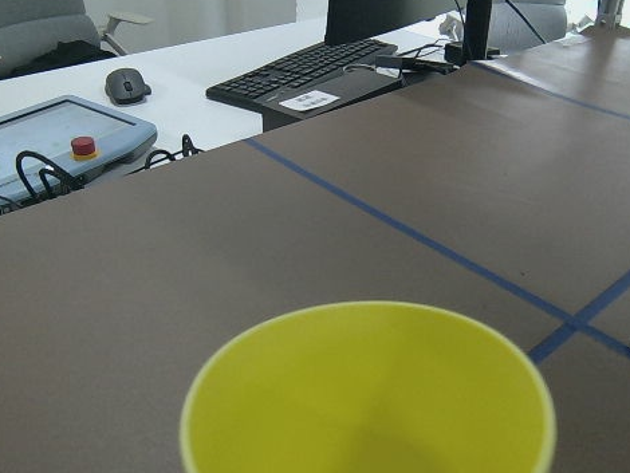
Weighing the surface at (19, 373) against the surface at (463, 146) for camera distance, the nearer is the surface at (19, 373).
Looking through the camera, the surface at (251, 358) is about 148 mm away.
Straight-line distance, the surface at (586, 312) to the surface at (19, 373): 380 mm.
